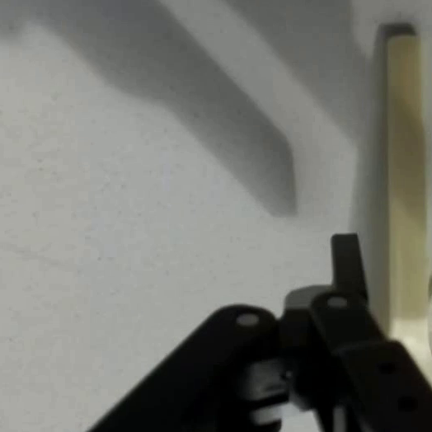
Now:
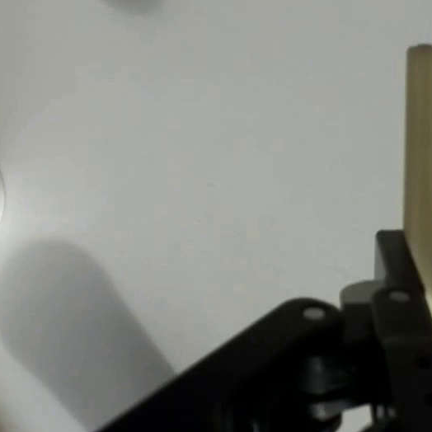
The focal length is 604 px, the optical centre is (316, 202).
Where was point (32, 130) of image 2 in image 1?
out of view
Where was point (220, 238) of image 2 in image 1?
out of view
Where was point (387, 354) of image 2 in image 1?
on the gripper
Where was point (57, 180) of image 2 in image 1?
out of view
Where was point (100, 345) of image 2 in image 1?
out of view
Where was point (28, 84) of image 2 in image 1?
out of view
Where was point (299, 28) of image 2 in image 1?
out of view
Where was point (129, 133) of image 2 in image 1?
out of view
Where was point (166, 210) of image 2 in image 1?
out of view
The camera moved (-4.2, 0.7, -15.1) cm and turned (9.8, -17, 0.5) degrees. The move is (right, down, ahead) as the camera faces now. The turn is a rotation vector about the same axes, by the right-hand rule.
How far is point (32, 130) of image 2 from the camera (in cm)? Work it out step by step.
In image 1: out of view, so can't triangulate
Depth by eye ~ 36.9 cm
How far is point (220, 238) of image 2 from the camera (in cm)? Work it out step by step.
In image 1: out of view, so can't triangulate
Depth by eye ~ 35.3 cm
